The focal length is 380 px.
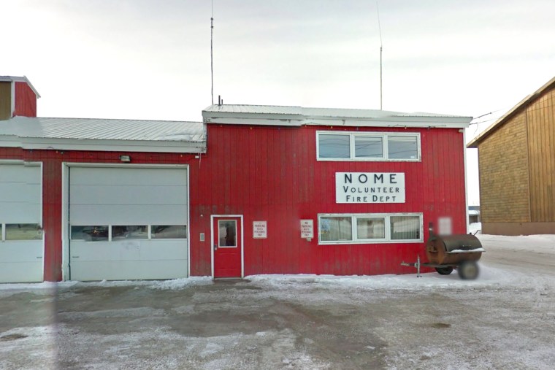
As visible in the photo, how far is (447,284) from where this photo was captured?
1073 cm

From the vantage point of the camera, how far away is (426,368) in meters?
4.96

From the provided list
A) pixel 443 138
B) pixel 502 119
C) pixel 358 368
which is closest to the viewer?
pixel 358 368

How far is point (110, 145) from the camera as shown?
1153 centimetres

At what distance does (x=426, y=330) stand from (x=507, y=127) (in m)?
25.4

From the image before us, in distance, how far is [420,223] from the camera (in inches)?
503

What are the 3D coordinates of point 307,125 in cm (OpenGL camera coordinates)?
(100, 197, -1240)

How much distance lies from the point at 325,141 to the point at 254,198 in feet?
9.89

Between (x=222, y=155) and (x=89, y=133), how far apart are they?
15.5ft

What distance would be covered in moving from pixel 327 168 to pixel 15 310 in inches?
359

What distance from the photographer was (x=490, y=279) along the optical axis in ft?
37.1

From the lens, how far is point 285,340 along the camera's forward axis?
6.09m

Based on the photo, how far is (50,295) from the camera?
9695 millimetres

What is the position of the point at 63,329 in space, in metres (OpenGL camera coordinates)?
(-3.87, -2.61, -6.80)

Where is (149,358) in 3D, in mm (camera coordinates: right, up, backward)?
(-1821, -2469, -5352)

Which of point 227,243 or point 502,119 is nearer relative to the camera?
point 227,243

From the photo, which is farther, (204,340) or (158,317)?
(158,317)

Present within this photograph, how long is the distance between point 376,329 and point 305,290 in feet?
11.8

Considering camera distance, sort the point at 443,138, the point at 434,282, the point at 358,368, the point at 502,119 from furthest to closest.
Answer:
the point at 502,119 → the point at 443,138 → the point at 434,282 → the point at 358,368

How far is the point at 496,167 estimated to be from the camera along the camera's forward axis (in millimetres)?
28094

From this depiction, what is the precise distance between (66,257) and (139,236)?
2.16m

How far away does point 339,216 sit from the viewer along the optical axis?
40.8 feet

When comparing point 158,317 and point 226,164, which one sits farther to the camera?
point 226,164
